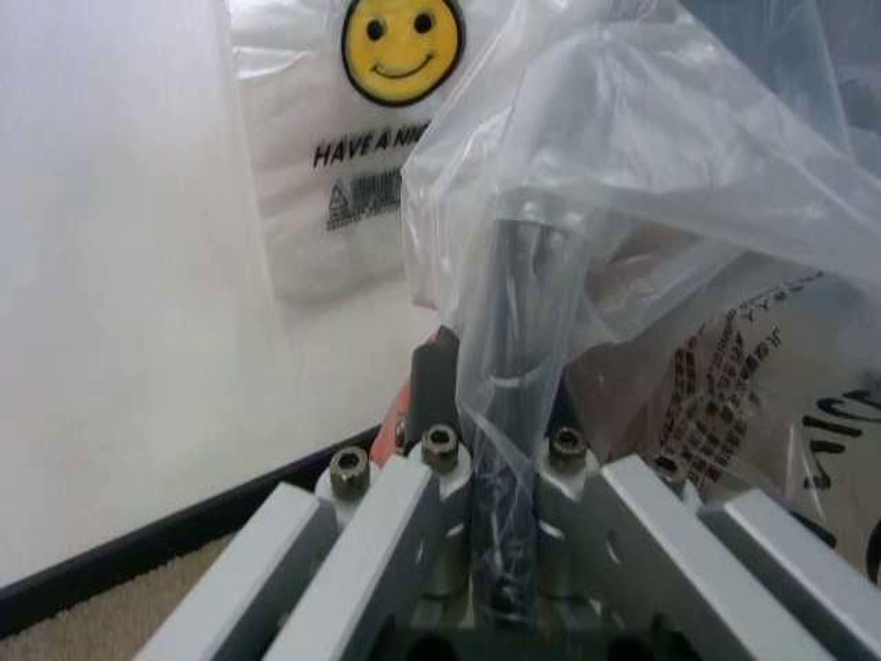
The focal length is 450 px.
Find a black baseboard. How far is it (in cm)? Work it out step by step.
Location: (32, 599)
Edge pixels: (179, 511), (195, 549)
Apparent span = sqrt((195 - 179)^2 + (549 - 511)^2) = 41 px
Real span ≈ 4.7 cm
Distance from the camera = focal length * real span / apparent span = 450 * 4.7 / 41 = 51.6 cm
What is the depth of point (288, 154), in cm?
41.3
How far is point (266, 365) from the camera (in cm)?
50.7
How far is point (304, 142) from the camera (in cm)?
41.5
